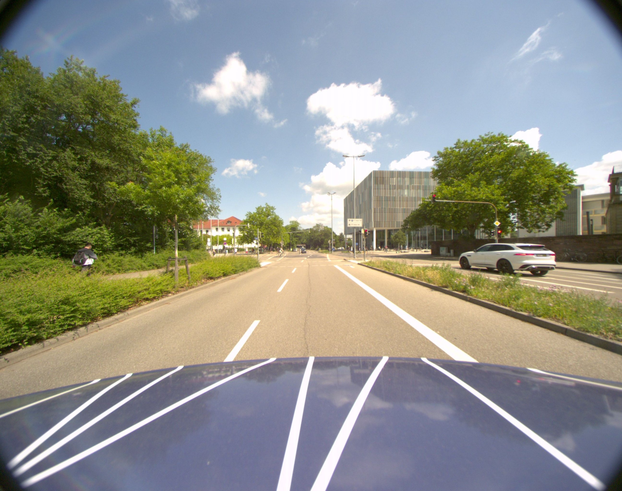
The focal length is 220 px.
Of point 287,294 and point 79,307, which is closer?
point 79,307

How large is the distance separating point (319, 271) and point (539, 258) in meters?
11.3

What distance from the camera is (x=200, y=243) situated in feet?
78.3

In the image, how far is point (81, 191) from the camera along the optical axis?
34.3 ft

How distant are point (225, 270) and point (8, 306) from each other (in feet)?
25.4

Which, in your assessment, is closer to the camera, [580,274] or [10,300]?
[10,300]

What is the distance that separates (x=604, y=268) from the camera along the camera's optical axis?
48.6 feet

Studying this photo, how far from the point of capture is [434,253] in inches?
1411

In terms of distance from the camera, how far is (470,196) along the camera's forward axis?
2336 centimetres

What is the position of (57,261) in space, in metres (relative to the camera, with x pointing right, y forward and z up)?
(-11.83, 10.15, -0.62)

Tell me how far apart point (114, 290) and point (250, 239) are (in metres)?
47.7

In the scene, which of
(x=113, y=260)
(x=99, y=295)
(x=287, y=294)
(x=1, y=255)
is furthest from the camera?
(x=113, y=260)

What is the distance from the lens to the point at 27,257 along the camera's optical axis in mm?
8947

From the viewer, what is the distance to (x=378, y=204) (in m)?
75.8

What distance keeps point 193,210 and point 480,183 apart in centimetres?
3028

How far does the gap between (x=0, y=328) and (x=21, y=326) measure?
0.20 m

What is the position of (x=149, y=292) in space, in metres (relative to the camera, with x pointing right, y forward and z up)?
(-4.71, 6.32, -1.30)

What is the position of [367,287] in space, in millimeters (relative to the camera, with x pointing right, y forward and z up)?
(2143, 8455, -1544)

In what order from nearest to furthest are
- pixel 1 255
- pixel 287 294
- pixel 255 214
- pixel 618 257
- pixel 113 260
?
pixel 287 294
pixel 1 255
pixel 113 260
pixel 618 257
pixel 255 214

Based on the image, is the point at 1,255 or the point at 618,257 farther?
the point at 618,257

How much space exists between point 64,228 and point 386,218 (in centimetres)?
7620

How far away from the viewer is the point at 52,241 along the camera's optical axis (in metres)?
9.71

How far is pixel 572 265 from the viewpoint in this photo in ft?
56.9
